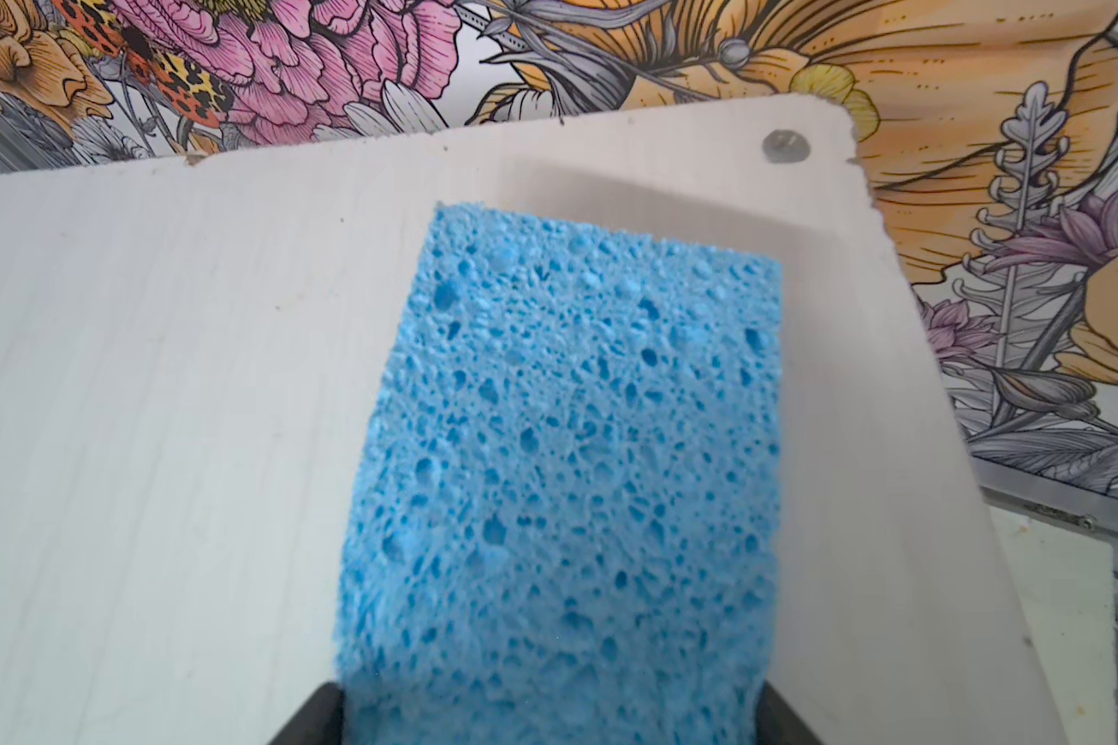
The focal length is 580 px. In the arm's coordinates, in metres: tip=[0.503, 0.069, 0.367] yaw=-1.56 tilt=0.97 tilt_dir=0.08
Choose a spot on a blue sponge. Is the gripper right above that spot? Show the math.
Blue sponge: at (560, 564)
Spot straight below the gripper: (535, 713)
Gap right in the image ≈ 0.005 m
Gap up in the image ≈ 0.019 m
Image right, in the arm's axes = (cos(yaw), sin(yaw)) = (cos(-1.56), sin(-1.56)) = (0.011, -1.000)
Image up, in the arm's axes = (-sin(yaw), cos(yaw)) = (1.000, 0.011)
Move = gap right * image right + gap up * image up = 0.005 * (0.011, -1.000) + 0.019 * (1.000, 0.011) = (0.019, -0.005) m
New position = tip + move = (0.503, 0.069) + (0.019, -0.005) = (0.522, 0.064) m
Length of the move = sqrt(0.019^2 + (-0.005)^2) = 0.01965 m
Lined up (within 0.02 m)? 0.01965 < 0.02, so yes
